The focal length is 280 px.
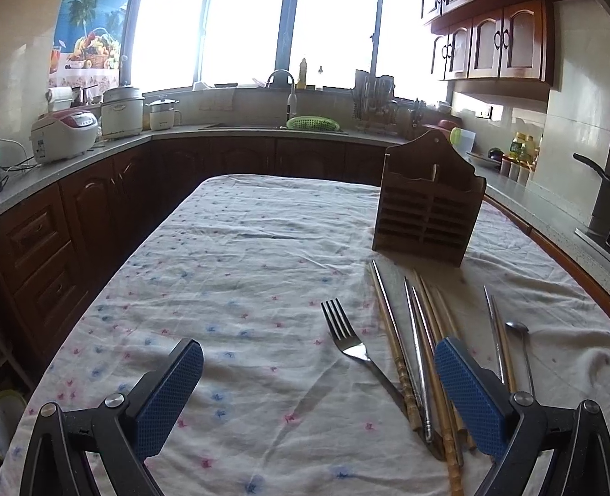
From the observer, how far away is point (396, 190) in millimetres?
354

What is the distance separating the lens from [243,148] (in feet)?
4.36

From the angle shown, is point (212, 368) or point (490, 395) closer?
point (490, 395)

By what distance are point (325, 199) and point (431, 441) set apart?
0.48m

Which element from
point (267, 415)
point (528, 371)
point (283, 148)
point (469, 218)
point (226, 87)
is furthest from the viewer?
point (226, 87)

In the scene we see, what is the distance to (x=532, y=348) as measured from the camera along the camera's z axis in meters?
0.22

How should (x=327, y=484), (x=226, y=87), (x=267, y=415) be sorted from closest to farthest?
(x=327, y=484) < (x=267, y=415) < (x=226, y=87)

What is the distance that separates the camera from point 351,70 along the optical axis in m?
1.73

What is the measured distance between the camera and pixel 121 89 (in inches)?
42.91

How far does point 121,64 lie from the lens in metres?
1.53

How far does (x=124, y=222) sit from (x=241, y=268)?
113.3 centimetres

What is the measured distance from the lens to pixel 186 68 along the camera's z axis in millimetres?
1689

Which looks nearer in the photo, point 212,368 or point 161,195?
point 212,368

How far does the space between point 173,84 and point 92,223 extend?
145.3cm

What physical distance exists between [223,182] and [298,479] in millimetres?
609

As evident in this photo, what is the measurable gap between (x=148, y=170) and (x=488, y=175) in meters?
1.61

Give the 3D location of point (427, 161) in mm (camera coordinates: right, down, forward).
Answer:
(179, -130, 375)

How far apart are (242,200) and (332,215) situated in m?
0.18

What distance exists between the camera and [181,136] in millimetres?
1281

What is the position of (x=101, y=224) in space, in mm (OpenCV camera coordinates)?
(-863, -109, 960)

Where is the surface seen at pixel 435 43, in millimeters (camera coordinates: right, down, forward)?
(878, -1446, 1418)

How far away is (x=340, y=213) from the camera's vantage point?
19.93 inches

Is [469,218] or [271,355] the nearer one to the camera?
[271,355]
